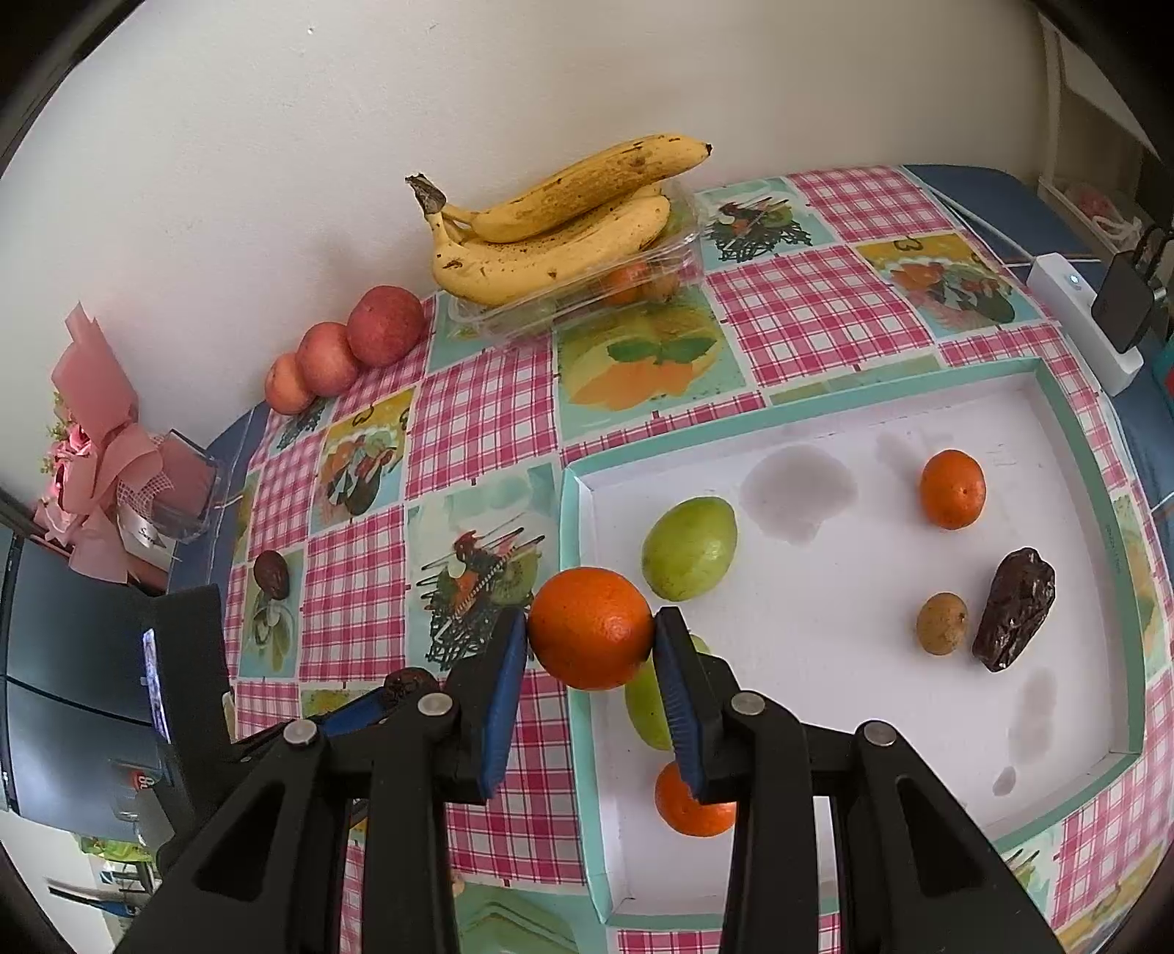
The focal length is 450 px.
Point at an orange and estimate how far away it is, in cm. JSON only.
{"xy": [591, 628], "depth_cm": 10.7}
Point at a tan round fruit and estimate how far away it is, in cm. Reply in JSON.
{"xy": [941, 624], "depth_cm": 13.4}
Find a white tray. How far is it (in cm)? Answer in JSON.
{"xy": [844, 588], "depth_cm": 17.6}
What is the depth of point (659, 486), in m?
0.23
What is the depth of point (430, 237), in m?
0.36
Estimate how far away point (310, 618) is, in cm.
29.8
